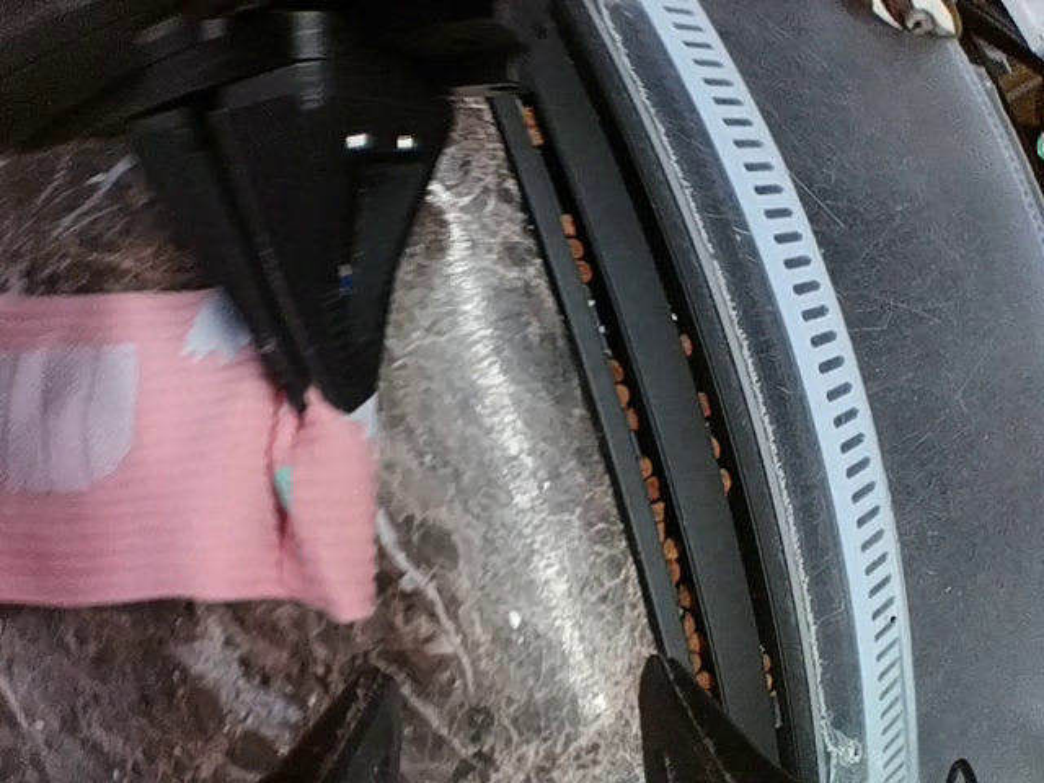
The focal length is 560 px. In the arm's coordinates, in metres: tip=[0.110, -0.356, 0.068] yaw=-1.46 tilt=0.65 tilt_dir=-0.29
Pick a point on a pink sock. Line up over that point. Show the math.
Pink sock: at (147, 441)
Spot straight below the gripper: (459, 619)
Error right in the image ≈ -0.085 m
Error up in the image ≈ 0.048 m
Image right, in the arm's axes = (cos(yaw), sin(yaw)) = (cos(-1.46), sin(-1.46)) = (0.111, -0.994)
Image up, in the arm's axes = (-sin(yaw), cos(yaw)) = (0.994, 0.111)
Move = error right * image right + error up * image up = -0.085 * (0.111, -0.994) + 0.048 * (0.994, 0.111) = (0.038, 0.090) m
Target = tip + move = (0.110, -0.356) + (0.038, 0.090) = (0.148, -0.266) m
Distance to move = sqrt(0.038^2 + 0.090^2) = 0.098 m
Lined up to begin with (within 0.02 m)? 0.098 >= 0.02, so no
